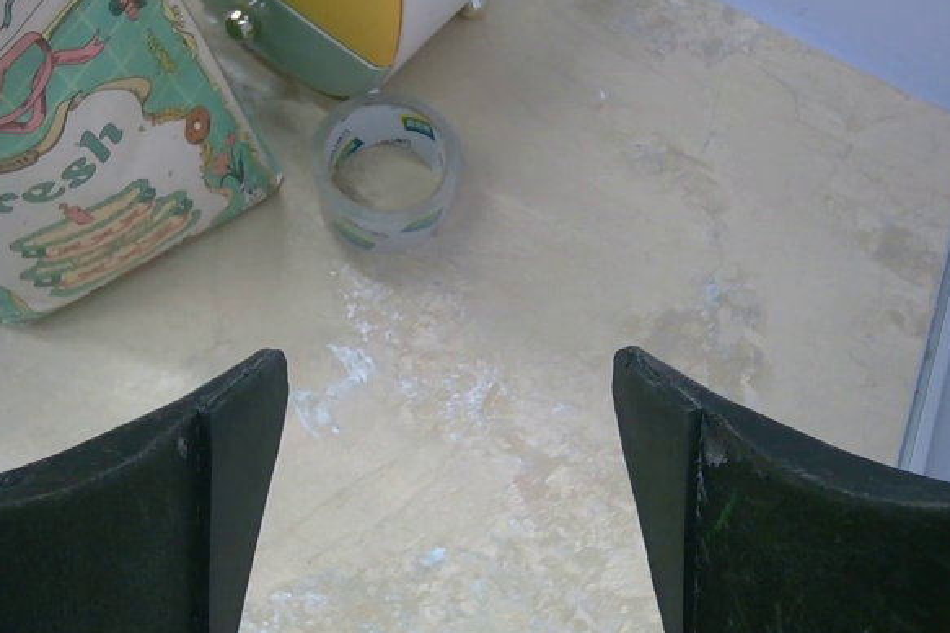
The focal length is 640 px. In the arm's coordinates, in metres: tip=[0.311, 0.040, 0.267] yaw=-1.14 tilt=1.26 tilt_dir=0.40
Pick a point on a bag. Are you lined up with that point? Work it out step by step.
Bag: pixel (90, 141)
Spot straight below the gripper: (414, 471)
Gap right in the picture: about -0.143 m
Gap up in the picture: about 0.117 m
Picture right, in the arm's axes = (cos(yaw), sin(yaw)) = (cos(-1.14), sin(-1.14)) = (0.418, -0.909)
Picture up, in the arm's axes = (-sin(yaw), cos(yaw)) = (0.909, 0.418)
Move = gap right * picture right + gap up * picture up = -0.143 * (0.418, -0.909) + 0.117 * (0.909, 0.418) = (0.047, 0.179) m
New position = tip + move = (0.311, 0.040) + (0.047, 0.179) = (0.358, 0.219) m
Distance to move = sqrt(0.047^2 + 0.179^2) = 0.185 m
Lined up (within 0.02 m)? 0.185 >= 0.02, so no
